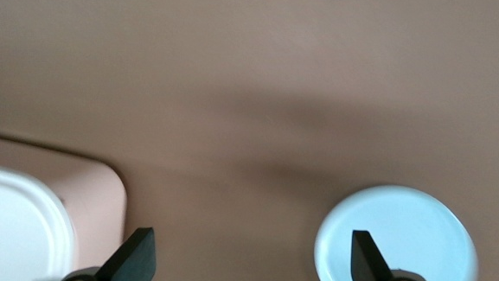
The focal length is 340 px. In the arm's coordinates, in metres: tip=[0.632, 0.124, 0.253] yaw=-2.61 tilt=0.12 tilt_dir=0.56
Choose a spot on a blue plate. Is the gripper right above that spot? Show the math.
Blue plate: at (424, 231)
Going straight down, the gripper lands at: (293, 140)
Error right in the picture ≈ 0.159 m
Error up in the picture ≈ -0.110 m
Picture right, in the arm's axes = (cos(yaw), sin(yaw)) = (cos(-2.61), sin(-2.61)) = (-0.862, -0.507)
Picture up, in the arm's axes = (-sin(yaw), cos(yaw)) = (0.507, -0.862)
Move = error right × picture right + error up × picture up = 0.159 × (-0.862, -0.507) + (-0.110) × (0.507, -0.862) = (-0.193, 0.014) m
Goal = tip + move = (0.632, 0.124) + (-0.193, 0.014) = (0.439, 0.138) m
Distance to move = √((-0.193)² + 0.014²) = 0.194 m
Lined up (within 0.02 m)? 0.194 ≥ 0.02, so no
